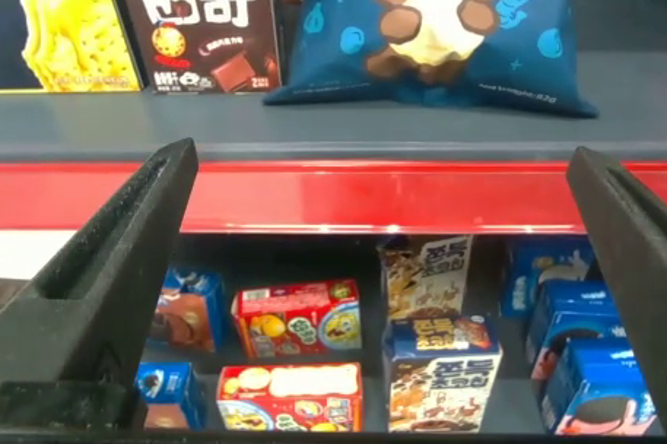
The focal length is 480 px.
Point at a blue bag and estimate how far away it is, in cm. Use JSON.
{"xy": [437, 27], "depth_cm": 26.5}
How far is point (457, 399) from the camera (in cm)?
51.4
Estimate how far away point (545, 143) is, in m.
0.277
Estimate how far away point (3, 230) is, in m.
0.313
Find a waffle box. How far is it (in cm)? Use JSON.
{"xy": [442, 351], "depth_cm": 46.7}
